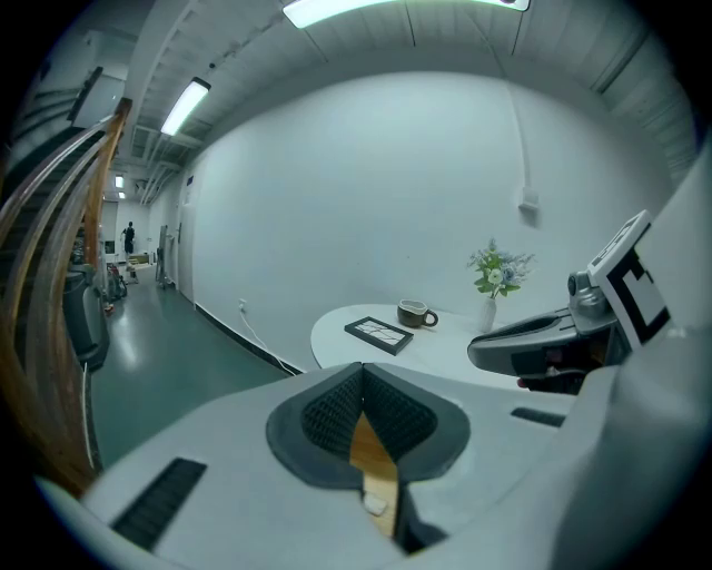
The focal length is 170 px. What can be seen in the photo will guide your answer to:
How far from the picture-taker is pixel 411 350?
37.3 centimetres

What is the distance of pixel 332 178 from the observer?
0.837 meters

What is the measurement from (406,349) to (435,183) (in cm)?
72.1

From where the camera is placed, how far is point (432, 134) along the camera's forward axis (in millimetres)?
632

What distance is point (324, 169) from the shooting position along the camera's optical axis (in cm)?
84.8

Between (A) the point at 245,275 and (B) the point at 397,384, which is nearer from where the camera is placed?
(B) the point at 397,384

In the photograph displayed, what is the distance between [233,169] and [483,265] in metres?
1.986

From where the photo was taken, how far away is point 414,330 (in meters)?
0.490

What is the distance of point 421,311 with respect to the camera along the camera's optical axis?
48.9 cm

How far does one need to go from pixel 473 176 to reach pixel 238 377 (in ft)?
6.040

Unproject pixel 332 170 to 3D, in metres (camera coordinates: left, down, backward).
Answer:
(0.152, -0.630, -0.833)

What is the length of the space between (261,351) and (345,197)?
128.2cm

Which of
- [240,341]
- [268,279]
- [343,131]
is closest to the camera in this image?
[343,131]

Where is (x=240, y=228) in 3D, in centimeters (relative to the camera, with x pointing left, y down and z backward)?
(94.7, -43.6, -114.8)

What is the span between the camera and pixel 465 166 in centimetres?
60.7

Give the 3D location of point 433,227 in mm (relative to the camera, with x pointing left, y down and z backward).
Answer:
(-331, -248, -696)

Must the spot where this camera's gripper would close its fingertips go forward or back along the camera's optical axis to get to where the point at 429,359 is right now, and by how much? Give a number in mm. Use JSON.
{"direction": "forward", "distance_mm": 232}

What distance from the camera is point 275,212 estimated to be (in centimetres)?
99.9

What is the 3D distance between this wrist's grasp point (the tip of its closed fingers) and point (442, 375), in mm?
268

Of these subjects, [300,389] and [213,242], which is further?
[213,242]

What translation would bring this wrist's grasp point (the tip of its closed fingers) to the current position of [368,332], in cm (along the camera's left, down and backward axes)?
(-1.6, 7.2, -30.7)

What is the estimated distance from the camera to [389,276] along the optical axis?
0.788m

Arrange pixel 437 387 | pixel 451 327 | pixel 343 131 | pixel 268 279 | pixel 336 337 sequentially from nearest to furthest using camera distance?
pixel 437 387 → pixel 336 337 → pixel 451 327 → pixel 343 131 → pixel 268 279

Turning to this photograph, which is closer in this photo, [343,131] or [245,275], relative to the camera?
[343,131]

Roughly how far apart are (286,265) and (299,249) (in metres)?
0.145

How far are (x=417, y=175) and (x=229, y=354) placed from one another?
1.829 metres

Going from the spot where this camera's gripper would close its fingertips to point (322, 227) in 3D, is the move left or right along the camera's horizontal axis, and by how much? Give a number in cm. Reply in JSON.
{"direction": "left", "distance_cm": 21.3}
